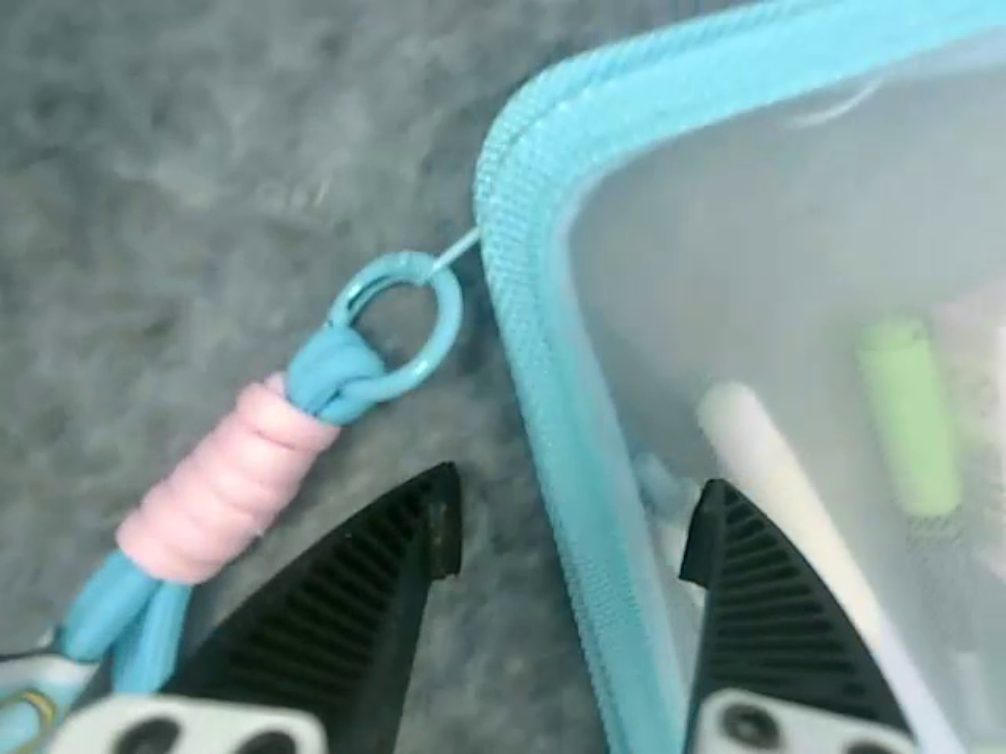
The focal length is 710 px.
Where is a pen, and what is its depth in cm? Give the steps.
Pixel: (910, 415)
Edge pixels: (876, 428), (948, 410)
Span in the image = sqrt((948 - 876)^2 + (428 - 410)^2) = 74 px
Physical span: about 1.4 cm
Depth = focal length * physical span / span in the image = 710 * 1.4 / 74 = 13.4 cm
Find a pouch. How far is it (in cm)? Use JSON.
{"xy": [543, 336], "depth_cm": 11.1}
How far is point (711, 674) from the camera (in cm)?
8.3
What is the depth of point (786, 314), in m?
0.12
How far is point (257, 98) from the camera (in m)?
0.10
